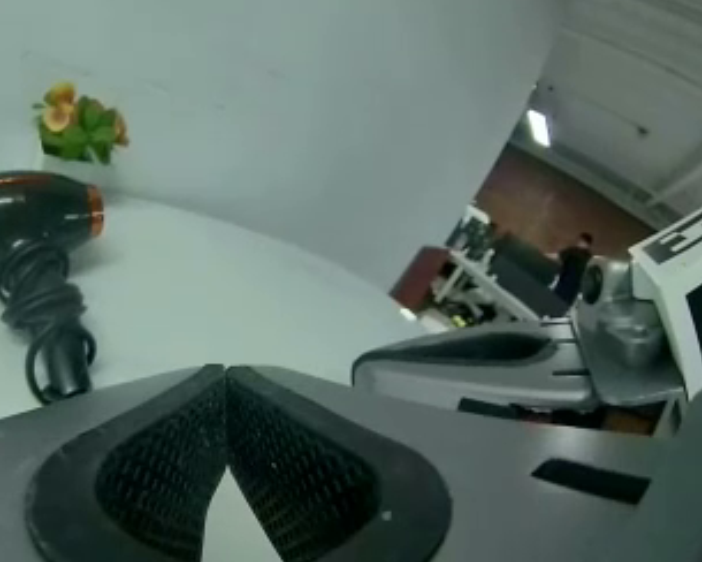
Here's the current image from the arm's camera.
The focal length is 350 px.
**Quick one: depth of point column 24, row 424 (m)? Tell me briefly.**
Approximately 0.056 metres.

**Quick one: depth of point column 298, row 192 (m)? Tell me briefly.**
Approximately 0.728 metres.

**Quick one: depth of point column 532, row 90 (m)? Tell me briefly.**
Approximately 1.582 metres.

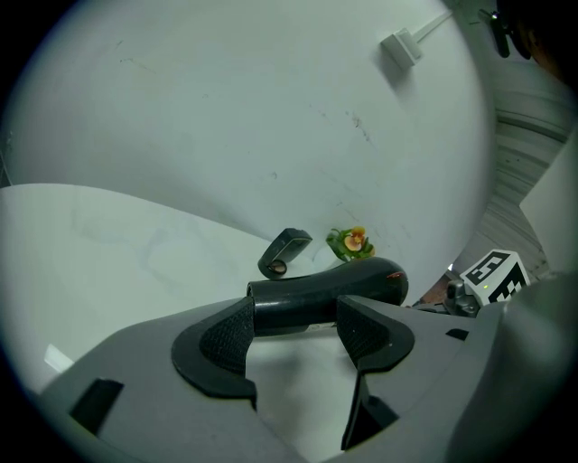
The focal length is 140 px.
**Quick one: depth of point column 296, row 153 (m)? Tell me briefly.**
Approximately 0.221 metres.

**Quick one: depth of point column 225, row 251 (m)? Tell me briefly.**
Approximately 0.187 metres.

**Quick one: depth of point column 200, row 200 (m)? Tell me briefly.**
Approximately 0.220 metres.

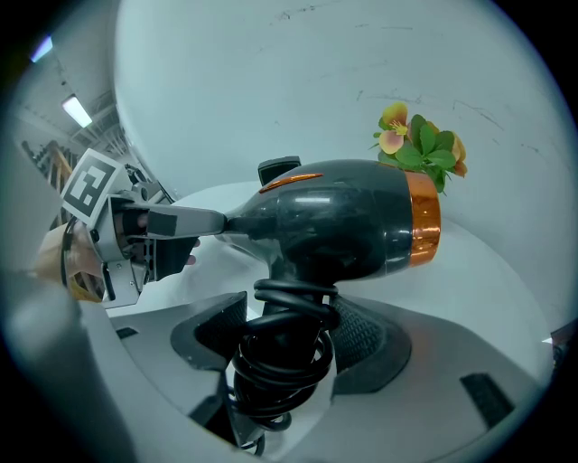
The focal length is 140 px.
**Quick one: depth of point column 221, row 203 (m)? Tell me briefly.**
Approximately 0.299 metres.

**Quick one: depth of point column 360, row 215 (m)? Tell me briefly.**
Approximately 0.065 metres.

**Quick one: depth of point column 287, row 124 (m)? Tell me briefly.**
Approximately 0.214 metres.

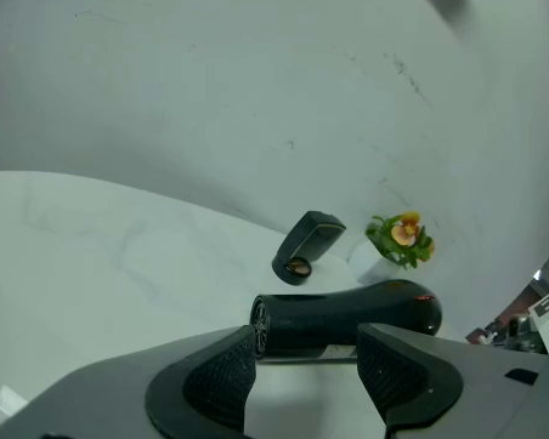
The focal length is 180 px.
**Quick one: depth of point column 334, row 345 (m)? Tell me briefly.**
Approximately 0.102 metres.

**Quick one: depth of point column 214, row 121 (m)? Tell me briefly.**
Approximately 0.221 metres.

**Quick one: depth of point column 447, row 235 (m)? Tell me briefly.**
Approximately 0.309 metres.

